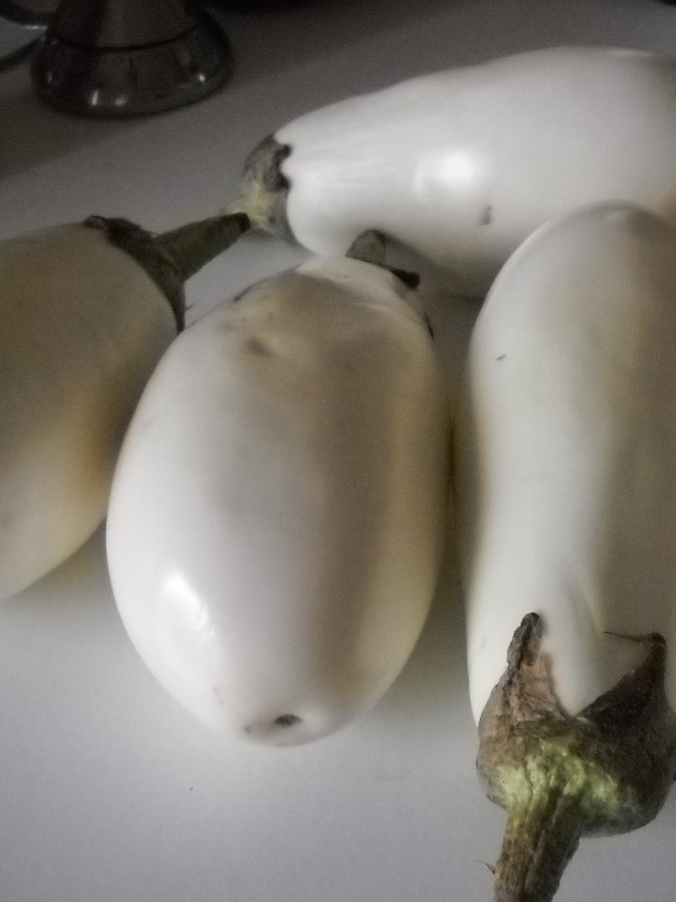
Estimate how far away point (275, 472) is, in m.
0.318
